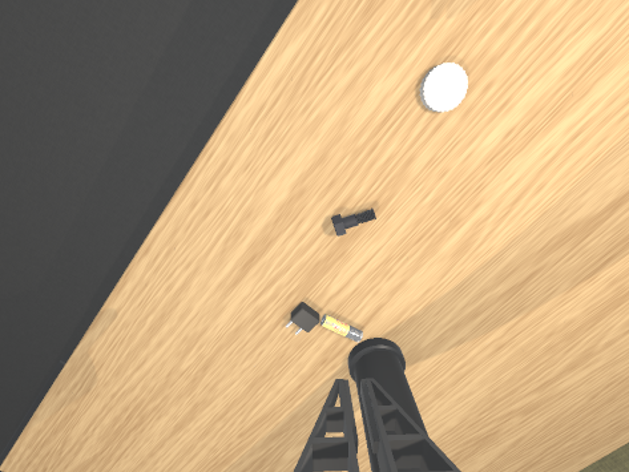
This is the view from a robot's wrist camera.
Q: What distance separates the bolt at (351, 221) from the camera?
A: 385 millimeters
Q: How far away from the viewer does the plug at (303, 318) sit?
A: 434 millimeters
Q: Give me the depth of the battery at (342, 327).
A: 448 millimeters
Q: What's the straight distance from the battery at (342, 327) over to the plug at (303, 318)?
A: 61 millimeters
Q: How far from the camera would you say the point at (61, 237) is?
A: 1130 millimeters
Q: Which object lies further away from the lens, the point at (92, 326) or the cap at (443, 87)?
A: the point at (92, 326)
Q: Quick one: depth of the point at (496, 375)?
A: 509 millimeters
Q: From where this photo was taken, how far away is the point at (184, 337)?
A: 468 millimeters
